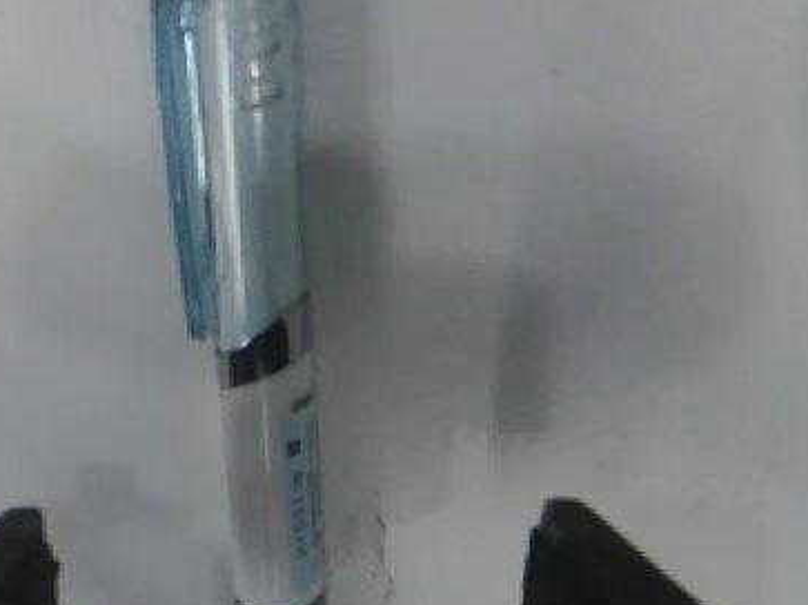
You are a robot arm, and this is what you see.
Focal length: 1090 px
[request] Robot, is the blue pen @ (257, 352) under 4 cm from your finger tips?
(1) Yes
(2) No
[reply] (1)
